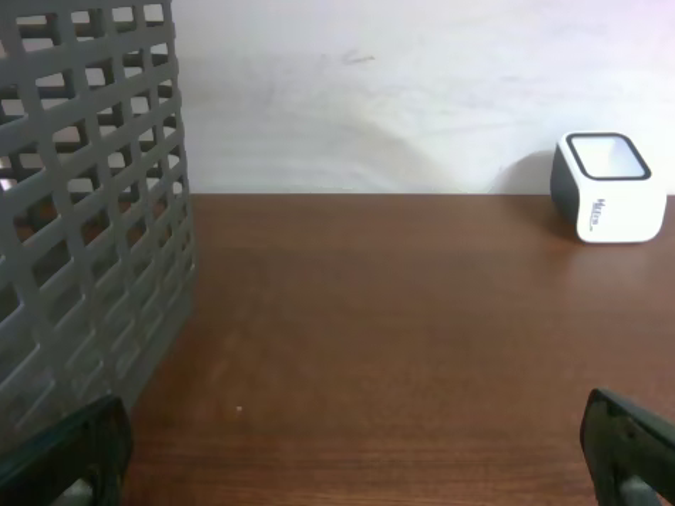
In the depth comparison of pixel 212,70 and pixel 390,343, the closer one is pixel 390,343.
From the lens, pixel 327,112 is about 59.4 cm away.
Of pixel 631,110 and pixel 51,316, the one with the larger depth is pixel 631,110.
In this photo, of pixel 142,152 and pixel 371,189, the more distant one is pixel 371,189.
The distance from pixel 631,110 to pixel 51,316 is 62.3 cm.
